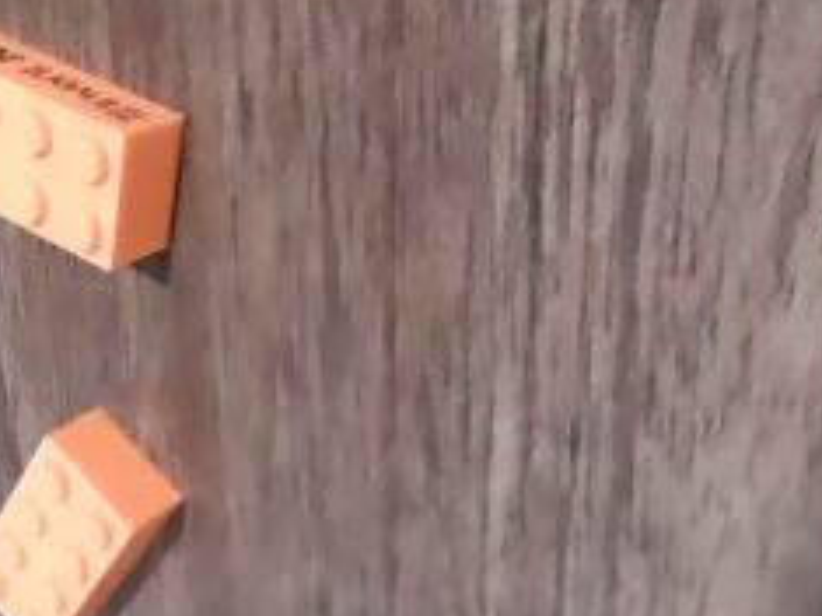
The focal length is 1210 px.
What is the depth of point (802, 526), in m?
0.114
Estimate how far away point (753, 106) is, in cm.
10.2
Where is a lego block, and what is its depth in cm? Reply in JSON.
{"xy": [29, 138], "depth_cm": 13.7}
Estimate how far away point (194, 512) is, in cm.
16.3
